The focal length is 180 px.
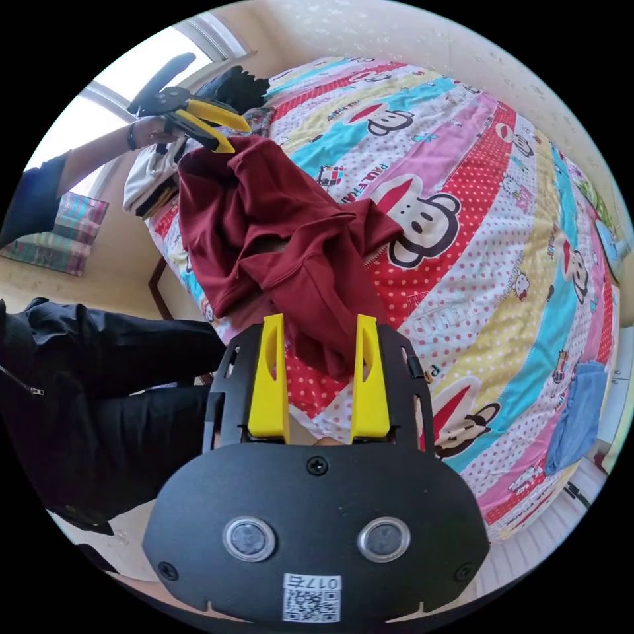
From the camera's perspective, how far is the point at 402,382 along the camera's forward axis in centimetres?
7.4

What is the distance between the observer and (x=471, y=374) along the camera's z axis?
0.219 metres

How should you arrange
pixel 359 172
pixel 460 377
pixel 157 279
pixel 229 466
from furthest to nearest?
pixel 157 279, pixel 359 172, pixel 460 377, pixel 229 466

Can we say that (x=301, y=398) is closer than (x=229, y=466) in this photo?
No

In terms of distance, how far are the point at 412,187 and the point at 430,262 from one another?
168 millimetres

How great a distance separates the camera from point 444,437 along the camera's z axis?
21.4cm

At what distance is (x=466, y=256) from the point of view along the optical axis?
0.238 m

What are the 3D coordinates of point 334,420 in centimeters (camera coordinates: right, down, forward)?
(2.6, 14.8, 25.6)

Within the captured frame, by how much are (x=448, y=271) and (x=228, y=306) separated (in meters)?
0.369

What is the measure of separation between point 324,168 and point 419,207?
0.738 ft

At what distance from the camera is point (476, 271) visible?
0.765ft

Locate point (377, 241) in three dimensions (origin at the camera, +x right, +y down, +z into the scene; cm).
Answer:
(9.7, -12.9, 27.1)

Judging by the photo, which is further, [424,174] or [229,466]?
[424,174]

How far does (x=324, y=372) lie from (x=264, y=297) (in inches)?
6.08

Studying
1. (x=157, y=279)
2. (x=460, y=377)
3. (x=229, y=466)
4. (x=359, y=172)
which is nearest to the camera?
(x=229, y=466)

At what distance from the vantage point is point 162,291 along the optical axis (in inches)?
59.24

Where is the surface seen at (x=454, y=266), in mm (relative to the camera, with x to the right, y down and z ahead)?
(223, -91, 245)

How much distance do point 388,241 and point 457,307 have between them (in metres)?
0.154

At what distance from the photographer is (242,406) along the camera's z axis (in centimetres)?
6.6

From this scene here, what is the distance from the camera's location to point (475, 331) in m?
0.228

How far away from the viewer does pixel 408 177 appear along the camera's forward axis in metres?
0.281

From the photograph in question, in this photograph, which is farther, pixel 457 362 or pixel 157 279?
pixel 157 279

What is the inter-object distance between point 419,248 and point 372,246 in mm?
81
